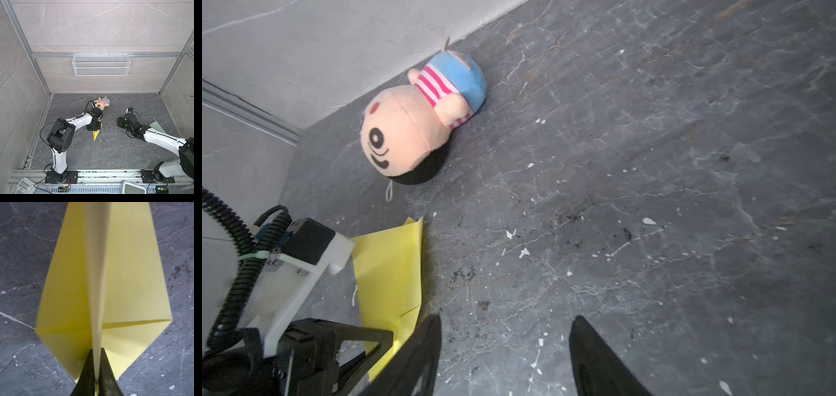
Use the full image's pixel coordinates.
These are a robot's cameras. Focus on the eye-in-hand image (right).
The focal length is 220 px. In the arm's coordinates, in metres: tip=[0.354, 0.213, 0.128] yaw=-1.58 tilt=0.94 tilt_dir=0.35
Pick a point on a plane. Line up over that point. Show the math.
Plane: at (388, 274)
Spot straight below the gripper: (562, 309)
Offset right in the image ≈ -0.180 m
Offset up in the image ≈ 0.033 m
Image right, in the arm's axes = (cos(yaw), sin(yaw)) = (cos(-1.58), sin(-1.58)) = (-0.009, -1.000)
Image up, in the arm's axes = (-sin(yaw), cos(yaw)) = (1.000, -0.009)
Move = offset right × image right + offset up × image up = -0.180 × (-0.009, -1.000) + 0.033 × (1.000, -0.009) = (0.035, 0.180) m
New position = tip + move = (0.354, 0.213) + (0.035, 0.180) = (0.389, 0.393) m
Length of the move = √(0.035² + 0.180²) = 0.183 m
Lined up to begin with (within 0.02 m)? 0.183 ≥ 0.02, so no
